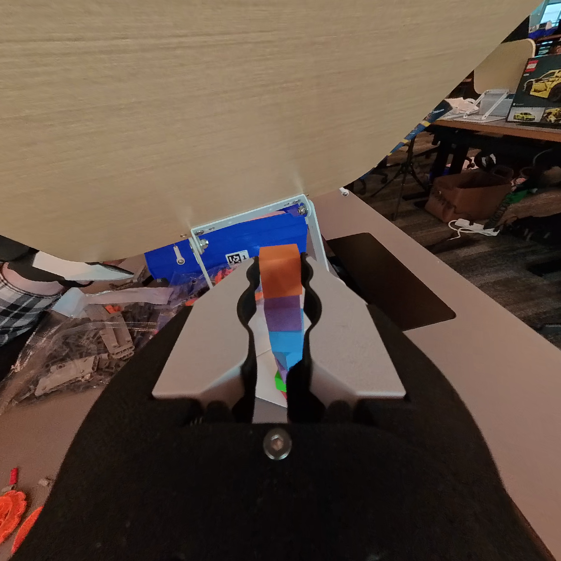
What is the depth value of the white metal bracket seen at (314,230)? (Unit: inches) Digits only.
11.8

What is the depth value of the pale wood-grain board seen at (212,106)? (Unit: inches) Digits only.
4.6

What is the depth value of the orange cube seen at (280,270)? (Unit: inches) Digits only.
5.6

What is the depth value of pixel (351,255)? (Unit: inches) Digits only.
17.7

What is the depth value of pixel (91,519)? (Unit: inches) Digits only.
1.6

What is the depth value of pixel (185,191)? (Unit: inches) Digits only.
6.9

